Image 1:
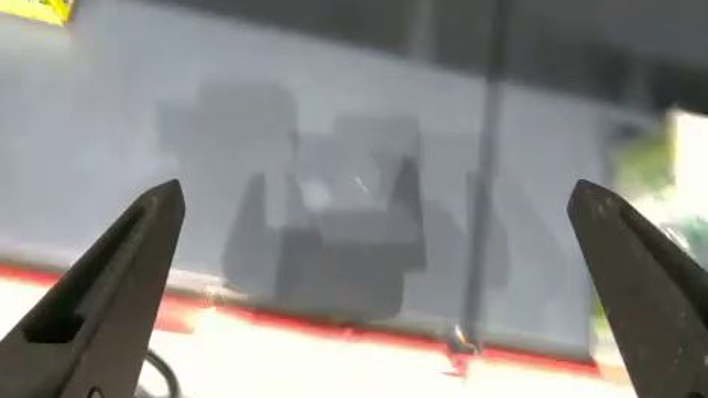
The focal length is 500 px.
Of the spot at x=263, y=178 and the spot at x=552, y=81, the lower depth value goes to the spot at x=263, y=178.
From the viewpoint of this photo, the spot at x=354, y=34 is 28 centimeters away.
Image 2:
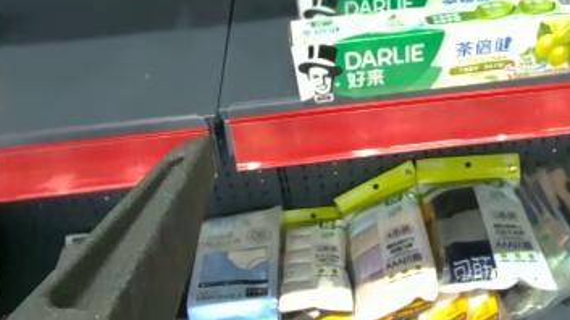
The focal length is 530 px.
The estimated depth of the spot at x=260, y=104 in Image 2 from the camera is 40 centimeters.
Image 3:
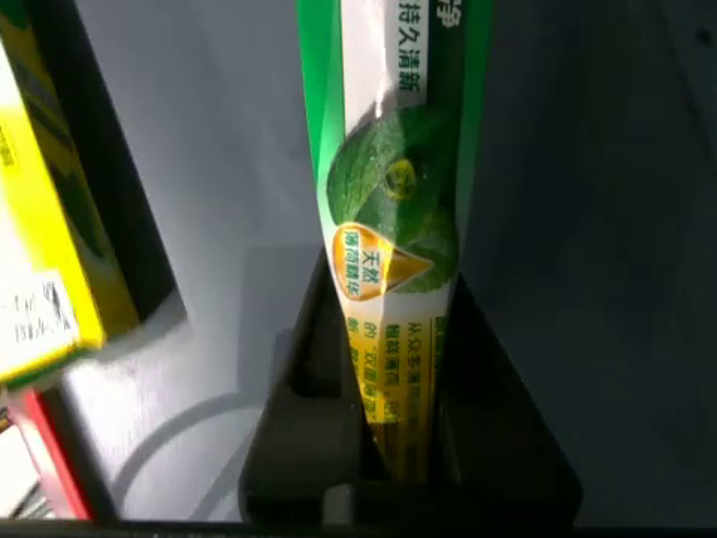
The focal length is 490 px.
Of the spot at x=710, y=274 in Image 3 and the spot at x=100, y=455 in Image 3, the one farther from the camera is the spot at x=710, y=274 in Image 3.
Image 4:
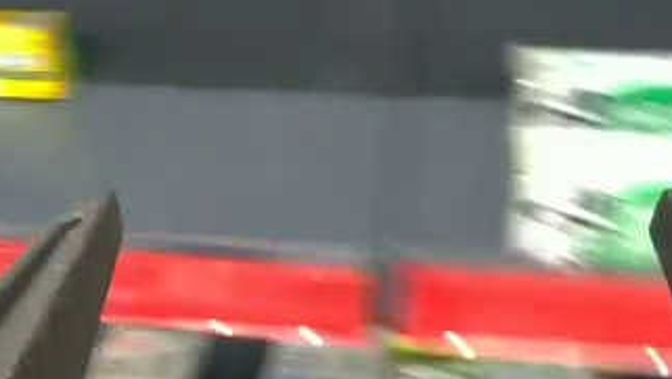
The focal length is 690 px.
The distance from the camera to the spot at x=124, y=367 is 74 centimeters.
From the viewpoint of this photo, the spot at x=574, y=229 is 33 centimeters away.
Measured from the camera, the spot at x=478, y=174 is 38 centimeters away.
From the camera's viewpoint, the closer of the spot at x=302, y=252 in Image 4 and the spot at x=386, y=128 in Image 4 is the spot at x=302, y=252 in Image 4.
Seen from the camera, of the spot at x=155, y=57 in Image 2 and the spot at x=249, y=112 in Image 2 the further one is the spot at x=155, y=57 in Image 2.
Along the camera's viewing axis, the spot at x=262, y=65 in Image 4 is 47 centimeters out.
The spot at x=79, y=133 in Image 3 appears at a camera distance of 17 centimeters.
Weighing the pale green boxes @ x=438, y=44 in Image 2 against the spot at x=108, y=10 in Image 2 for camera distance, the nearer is the pale green boxes @ x=438, y=44 in Image 2.
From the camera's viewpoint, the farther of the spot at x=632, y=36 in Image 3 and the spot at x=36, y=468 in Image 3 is the spot at x=632, y=36 in Image 3.
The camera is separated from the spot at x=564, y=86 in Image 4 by 36 centimeters.
